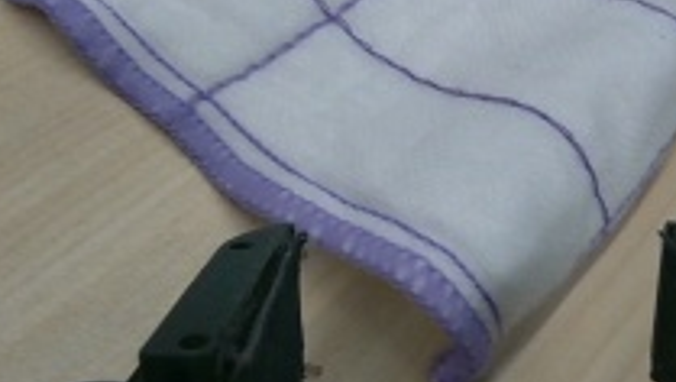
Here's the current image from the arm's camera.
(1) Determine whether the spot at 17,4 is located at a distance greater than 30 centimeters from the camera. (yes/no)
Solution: no
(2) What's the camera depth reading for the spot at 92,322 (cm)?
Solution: The depth is 11.9 centimeters.
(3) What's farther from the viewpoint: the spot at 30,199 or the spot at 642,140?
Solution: The spot at 642,140, I'd say.
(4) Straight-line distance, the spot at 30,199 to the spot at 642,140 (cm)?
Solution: Roughly 12.2 centimeters in a straight line.
